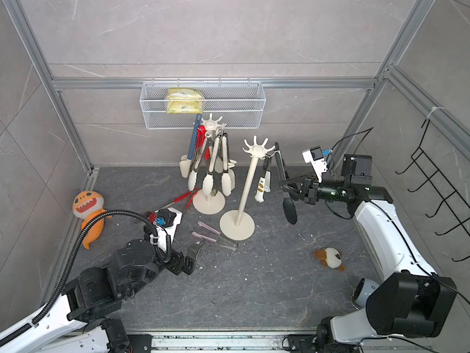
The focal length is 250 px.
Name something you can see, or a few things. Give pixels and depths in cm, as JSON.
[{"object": "wide cream handle tongs", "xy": [225, 177], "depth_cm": 87.6}, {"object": "pink tip small tongs", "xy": [225, 242], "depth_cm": 98.1}, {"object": "blue handle cream tongs", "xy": [185, 163], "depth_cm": 91.4}, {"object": "brown white small toy", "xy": [331, 258], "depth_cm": 90.3}]
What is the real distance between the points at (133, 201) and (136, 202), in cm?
1.3
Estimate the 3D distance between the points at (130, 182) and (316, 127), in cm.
85.9
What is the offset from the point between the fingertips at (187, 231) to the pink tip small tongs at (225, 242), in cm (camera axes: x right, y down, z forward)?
13.1, 10.0, 34.4
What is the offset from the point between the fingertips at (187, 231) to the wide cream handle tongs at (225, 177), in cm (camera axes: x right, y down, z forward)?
12.2, -14.6, 23.8
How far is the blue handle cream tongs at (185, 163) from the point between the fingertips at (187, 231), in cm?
34.0
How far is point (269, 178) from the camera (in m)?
0.78
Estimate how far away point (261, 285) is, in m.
0.88
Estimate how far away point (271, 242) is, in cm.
98.3
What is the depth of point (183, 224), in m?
1.03
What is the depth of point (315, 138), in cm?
115.0
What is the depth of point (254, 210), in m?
1.07
